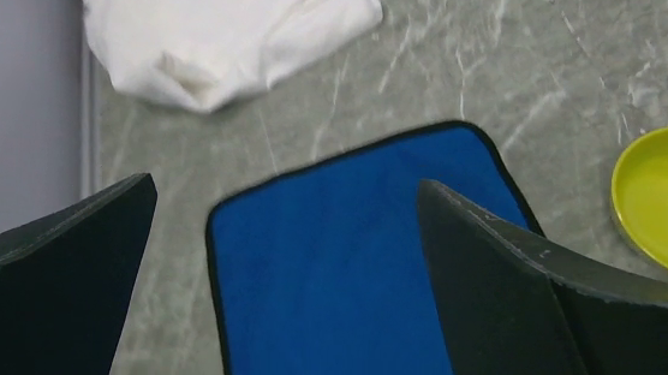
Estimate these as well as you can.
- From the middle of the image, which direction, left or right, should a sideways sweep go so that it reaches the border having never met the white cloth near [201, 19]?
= right
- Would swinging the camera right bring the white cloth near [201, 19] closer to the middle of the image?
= no
